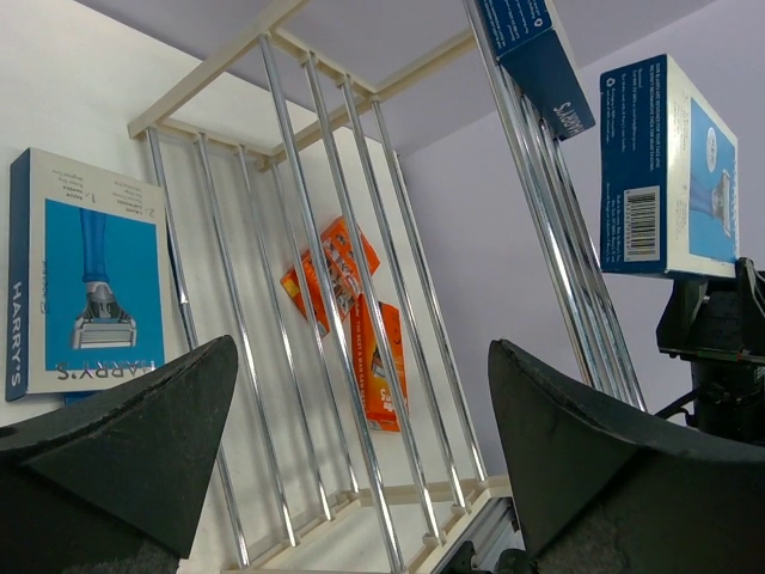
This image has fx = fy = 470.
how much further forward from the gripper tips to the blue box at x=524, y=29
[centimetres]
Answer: 20.2 centimetres
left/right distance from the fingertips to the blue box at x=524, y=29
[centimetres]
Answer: right: 8.4 centimetres
